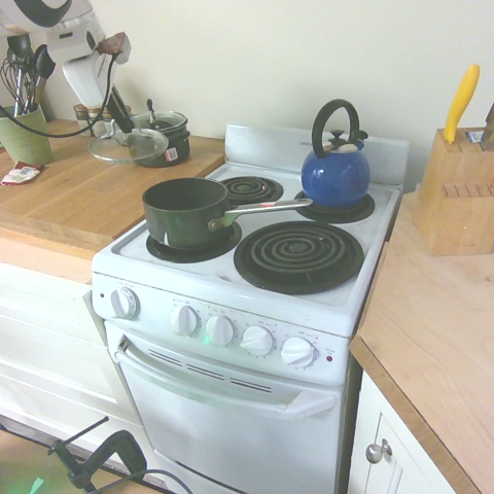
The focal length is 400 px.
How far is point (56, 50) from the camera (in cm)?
62.9
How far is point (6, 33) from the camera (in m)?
0.583
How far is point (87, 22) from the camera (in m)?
0.657
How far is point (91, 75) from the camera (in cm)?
65.3
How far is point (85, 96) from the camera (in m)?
0.670
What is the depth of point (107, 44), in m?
0.783
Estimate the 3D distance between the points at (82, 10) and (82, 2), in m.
0.013
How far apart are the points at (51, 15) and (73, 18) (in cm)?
8.0
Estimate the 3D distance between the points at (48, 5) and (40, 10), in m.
0.015
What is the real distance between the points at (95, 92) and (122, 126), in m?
0.142
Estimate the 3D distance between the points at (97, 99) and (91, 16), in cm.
13.3
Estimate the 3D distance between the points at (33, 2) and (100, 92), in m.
0.150
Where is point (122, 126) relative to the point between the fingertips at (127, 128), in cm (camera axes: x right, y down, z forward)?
-0.3, 0.0, -1.4
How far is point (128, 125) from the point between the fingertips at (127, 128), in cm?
1.5
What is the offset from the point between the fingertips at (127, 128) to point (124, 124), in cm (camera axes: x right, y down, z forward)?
0.1, -0.3, -1.7
